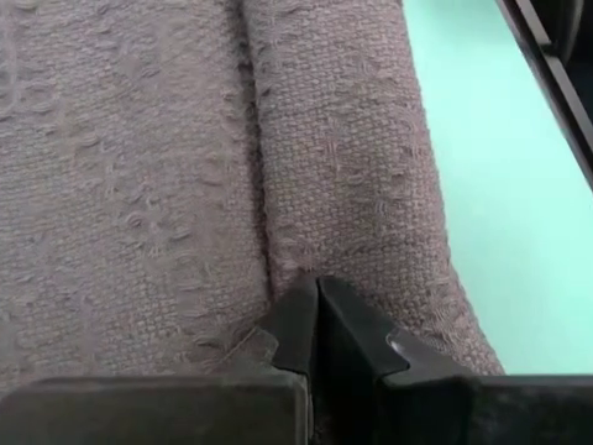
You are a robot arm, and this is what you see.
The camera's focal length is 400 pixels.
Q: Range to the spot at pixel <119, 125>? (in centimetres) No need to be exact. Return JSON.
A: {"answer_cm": 11}
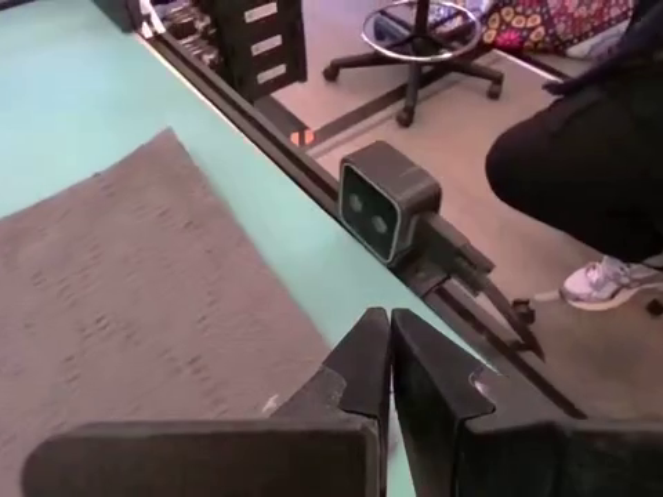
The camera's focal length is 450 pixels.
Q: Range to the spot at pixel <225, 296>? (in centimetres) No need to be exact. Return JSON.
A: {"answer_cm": 23}
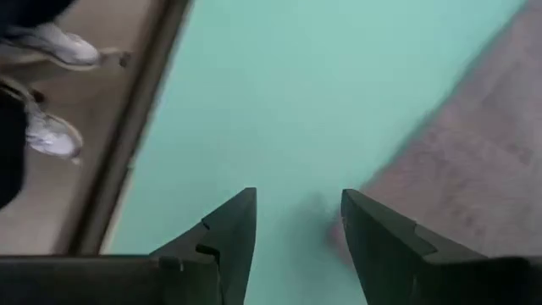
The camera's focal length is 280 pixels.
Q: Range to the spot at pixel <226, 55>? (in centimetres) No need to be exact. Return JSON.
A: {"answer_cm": 14}
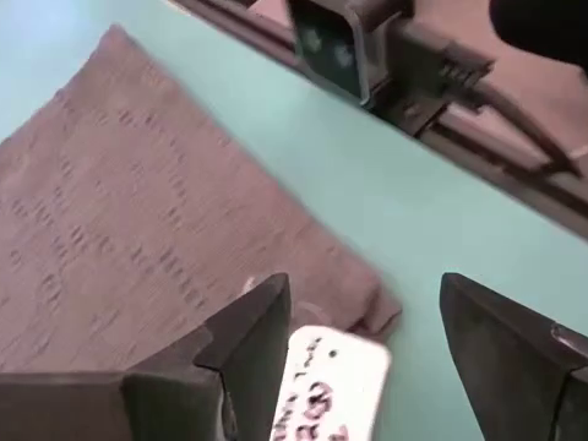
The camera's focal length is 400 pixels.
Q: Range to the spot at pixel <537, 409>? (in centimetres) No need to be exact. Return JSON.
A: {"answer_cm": 6}
